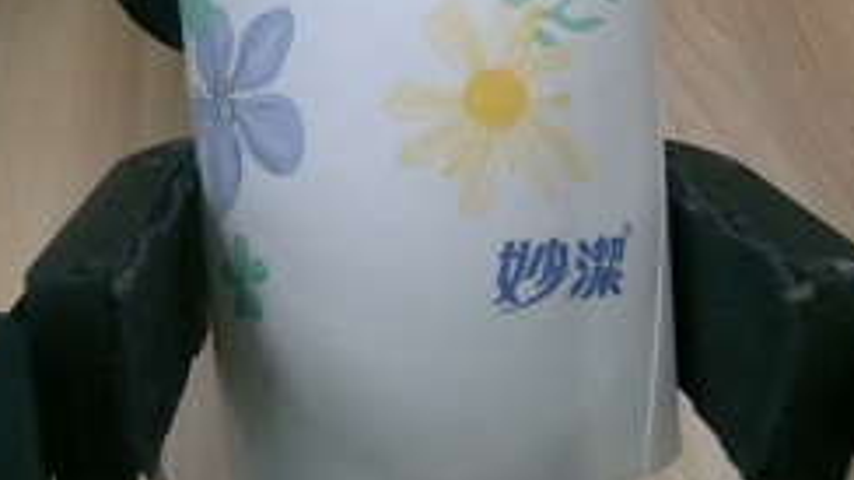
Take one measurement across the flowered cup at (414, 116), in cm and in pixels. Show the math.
Physical size ≈ 5.1 cm
Endpoints: (194, 126), (656, 106)
Size in pixels = sqrt((656 - 194)^2 + (126 - 106)^2) = 462 px
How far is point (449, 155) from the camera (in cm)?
7.5
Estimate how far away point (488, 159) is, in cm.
7.5
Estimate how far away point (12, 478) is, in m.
0.054
